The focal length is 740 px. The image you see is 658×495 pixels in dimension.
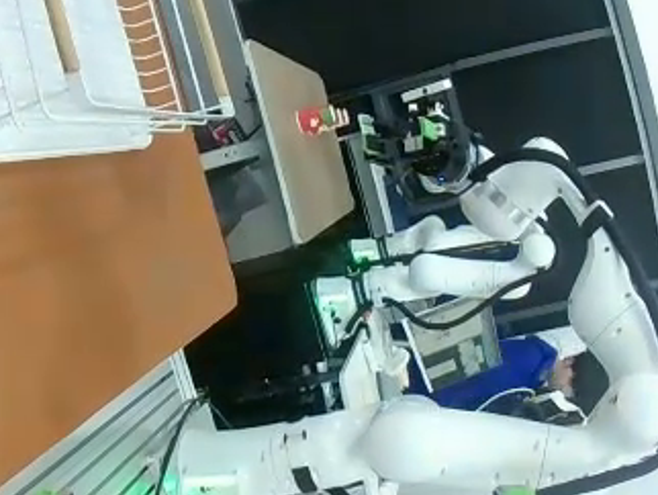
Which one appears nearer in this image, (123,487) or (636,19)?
(123,487)

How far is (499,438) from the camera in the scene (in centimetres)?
92.5

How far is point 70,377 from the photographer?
679 mm

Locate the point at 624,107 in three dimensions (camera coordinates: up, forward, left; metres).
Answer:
(0.926, 4.525, -1.923)

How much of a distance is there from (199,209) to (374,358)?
1408mm

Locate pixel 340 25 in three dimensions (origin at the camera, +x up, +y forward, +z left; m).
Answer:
(1.479, 4.802, -0.087)

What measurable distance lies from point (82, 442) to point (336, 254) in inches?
68.09

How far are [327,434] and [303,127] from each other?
1516 millimetres

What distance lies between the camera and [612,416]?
0.91 m

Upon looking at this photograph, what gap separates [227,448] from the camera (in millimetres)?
1030

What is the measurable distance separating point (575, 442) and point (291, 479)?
1.307ft

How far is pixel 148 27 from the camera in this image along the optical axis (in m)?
1.12

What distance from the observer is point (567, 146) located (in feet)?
15.35

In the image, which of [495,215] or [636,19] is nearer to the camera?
[495,215]

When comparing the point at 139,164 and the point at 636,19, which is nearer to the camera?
the point at 139,164

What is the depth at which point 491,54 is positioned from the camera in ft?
15.21

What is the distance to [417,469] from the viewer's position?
0.92 meters
